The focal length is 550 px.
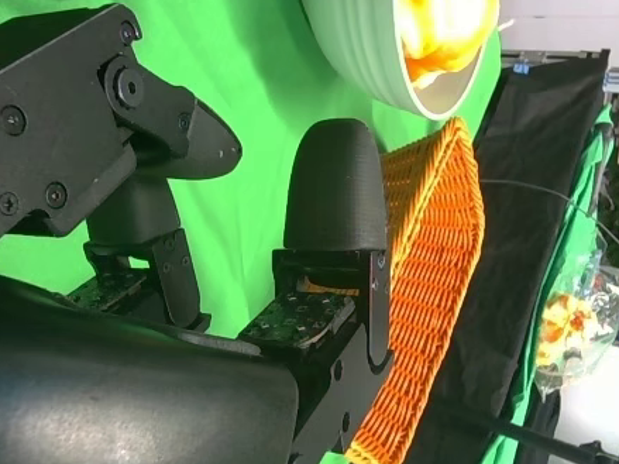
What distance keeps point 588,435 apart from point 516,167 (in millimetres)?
1116

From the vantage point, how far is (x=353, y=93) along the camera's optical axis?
47.4 centimetres

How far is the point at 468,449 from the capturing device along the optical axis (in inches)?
35.55

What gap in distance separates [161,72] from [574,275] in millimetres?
957

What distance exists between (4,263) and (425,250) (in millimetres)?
429

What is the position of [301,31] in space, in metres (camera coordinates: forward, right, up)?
(0.395, -0.006, 0.143)

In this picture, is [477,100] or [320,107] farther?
[477,100]

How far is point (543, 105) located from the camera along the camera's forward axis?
3.870 ft

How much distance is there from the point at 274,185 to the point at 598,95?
40.58 inches

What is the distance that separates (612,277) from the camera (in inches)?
40.11

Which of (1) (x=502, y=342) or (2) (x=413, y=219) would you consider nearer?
(2) (x=413, y=219)

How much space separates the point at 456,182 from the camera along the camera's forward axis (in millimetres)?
534

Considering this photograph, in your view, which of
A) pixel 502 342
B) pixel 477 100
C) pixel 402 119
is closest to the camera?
pixel 402 119

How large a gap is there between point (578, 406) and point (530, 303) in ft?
3.519

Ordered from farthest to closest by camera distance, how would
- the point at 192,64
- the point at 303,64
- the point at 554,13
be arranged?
the point at 554,13 > the point at 303,64 > the point at 192,64

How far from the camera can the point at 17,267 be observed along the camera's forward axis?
0.240 meters

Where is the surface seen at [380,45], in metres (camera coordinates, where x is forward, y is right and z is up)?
(0.326, 0.041, 0.109)

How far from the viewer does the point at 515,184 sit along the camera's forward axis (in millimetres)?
1105

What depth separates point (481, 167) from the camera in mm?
1161

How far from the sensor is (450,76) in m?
0.445

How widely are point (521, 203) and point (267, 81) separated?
840 millimetres

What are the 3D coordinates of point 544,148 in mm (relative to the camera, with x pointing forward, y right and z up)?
(1124, 481, 170)
